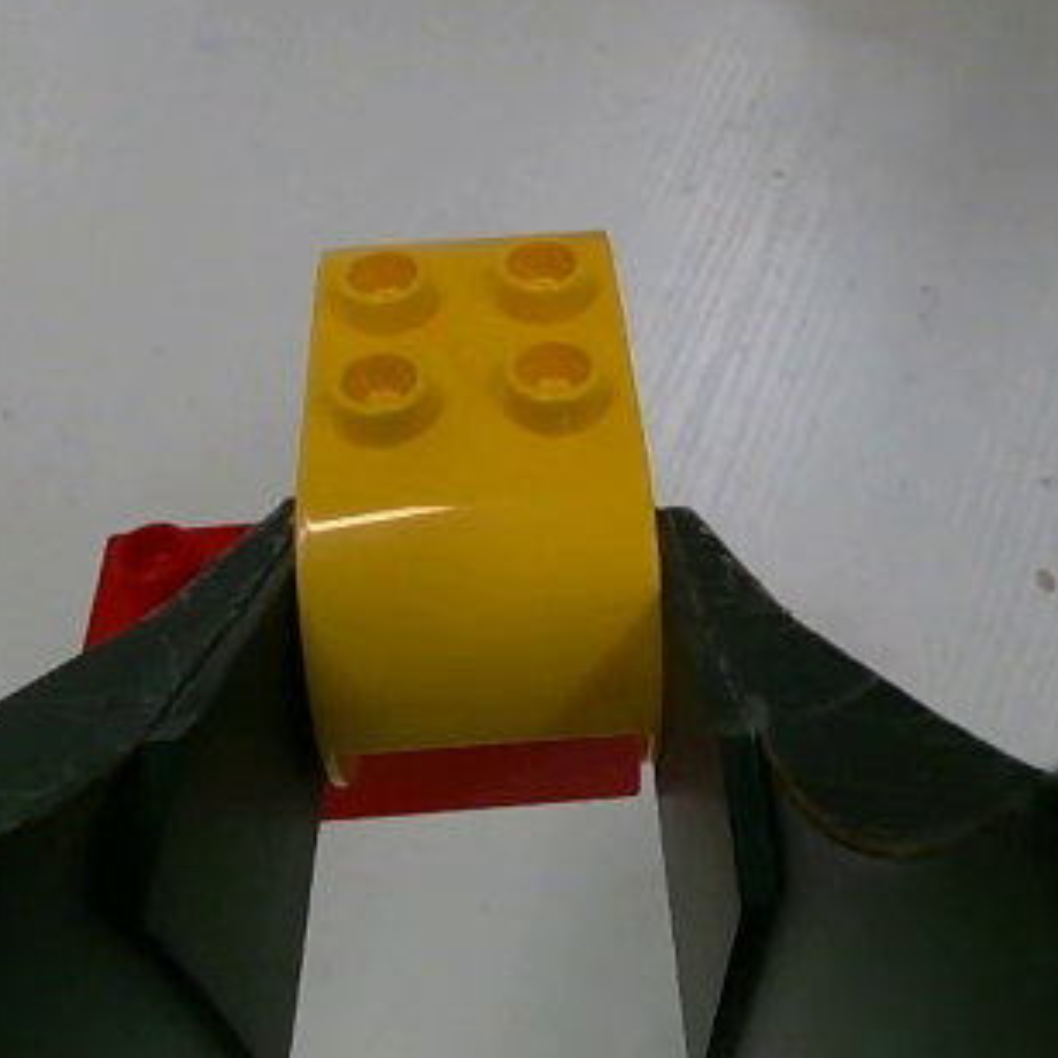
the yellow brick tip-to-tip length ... 52 mm
